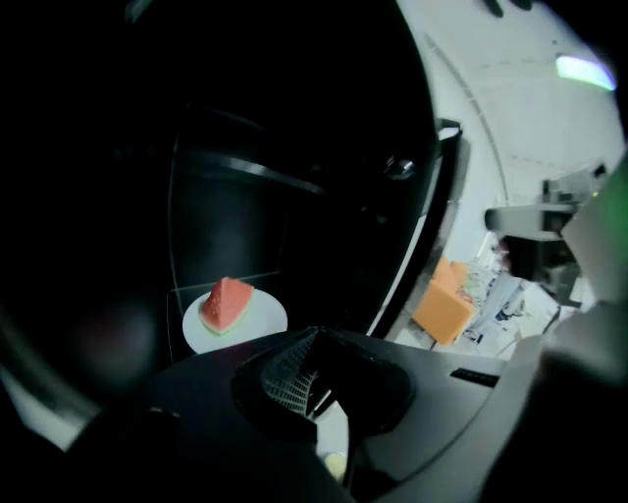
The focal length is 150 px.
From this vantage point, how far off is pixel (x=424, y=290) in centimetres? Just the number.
24.4

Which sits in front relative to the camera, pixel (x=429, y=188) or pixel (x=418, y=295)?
pixel (x=429, y=188)

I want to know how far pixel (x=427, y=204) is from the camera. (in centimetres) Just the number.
19.8

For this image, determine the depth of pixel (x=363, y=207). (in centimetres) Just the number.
24.3

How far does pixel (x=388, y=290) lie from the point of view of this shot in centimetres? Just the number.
24.6

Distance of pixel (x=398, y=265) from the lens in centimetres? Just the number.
23.2

